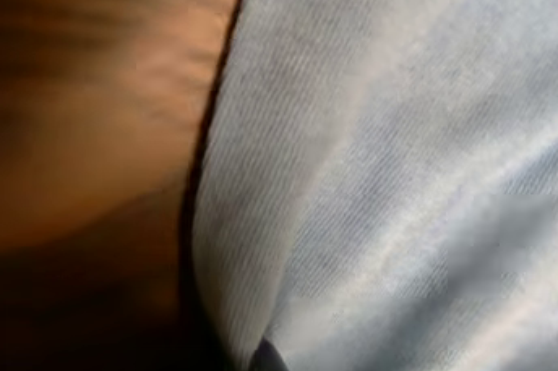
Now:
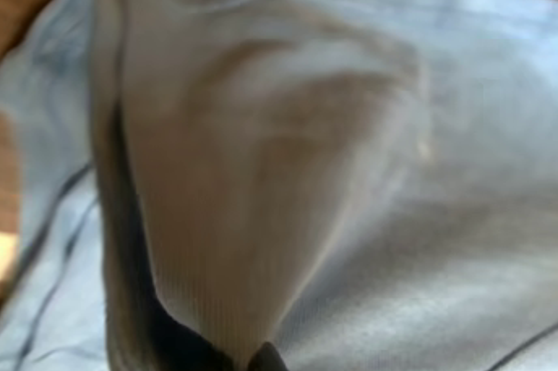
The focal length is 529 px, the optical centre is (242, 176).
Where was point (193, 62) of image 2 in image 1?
out of view
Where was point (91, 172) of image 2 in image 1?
out of view
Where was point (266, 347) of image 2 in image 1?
on the gripper
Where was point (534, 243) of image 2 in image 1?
out of view
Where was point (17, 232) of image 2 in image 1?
out of view
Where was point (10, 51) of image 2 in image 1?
out of view
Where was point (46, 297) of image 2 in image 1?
out of view
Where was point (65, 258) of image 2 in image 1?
out of view
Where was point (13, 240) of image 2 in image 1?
out of view
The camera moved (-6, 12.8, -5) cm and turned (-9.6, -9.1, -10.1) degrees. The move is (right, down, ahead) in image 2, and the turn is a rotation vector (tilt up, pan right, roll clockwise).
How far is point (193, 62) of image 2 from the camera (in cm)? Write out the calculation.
Match in image 1: out of view, so can't triangulate
Depth ~ 16.9 cm
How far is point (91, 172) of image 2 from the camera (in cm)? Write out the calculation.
Match in image 1: out of view, so can't triangulate
Depth ~ 20.1 cm
